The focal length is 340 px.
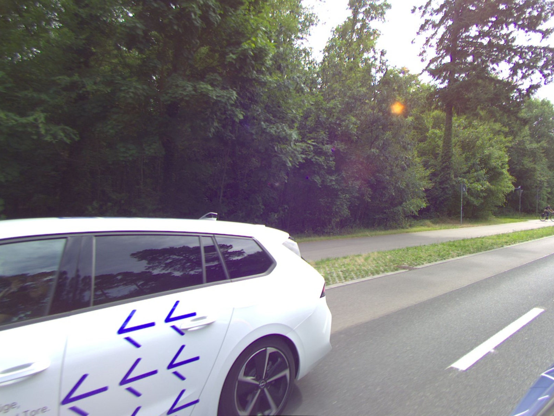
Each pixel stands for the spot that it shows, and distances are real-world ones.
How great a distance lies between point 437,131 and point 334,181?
79.4 feet

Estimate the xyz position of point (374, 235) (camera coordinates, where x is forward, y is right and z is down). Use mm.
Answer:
(16379, 4661, 1241)

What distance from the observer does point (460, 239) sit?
49.1 ft

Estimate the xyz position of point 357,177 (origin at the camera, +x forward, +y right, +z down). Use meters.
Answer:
(19.40, 4.57, -1.67)

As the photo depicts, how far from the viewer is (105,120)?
9607mm

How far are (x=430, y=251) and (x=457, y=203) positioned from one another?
2355 centimetres

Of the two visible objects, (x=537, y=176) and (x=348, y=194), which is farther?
(x=537, y=176)

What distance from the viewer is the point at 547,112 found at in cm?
5536

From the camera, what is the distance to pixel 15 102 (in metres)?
8.38

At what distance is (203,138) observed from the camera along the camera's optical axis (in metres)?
12.8

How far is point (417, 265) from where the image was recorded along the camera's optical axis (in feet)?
29.8

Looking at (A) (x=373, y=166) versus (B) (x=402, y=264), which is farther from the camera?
(A) (x=373, y=166)

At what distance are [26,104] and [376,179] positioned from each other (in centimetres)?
1432

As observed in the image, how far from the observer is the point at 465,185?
24962 mm

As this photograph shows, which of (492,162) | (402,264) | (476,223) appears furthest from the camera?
(492,162)

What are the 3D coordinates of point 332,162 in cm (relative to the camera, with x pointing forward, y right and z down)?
(1790, 289, -230)

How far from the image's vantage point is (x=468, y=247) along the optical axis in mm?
12639

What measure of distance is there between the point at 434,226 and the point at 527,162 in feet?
105

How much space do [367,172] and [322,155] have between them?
3.22 meters

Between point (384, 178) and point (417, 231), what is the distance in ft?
11.9

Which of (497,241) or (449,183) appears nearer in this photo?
(497,241)

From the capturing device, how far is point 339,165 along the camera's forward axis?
16655mm

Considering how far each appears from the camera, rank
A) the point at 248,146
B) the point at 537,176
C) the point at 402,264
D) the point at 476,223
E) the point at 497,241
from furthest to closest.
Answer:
the point at 537,176 > the point at 476,223 > the point at 497,241 > the point at 248,146 > the point at 402,264
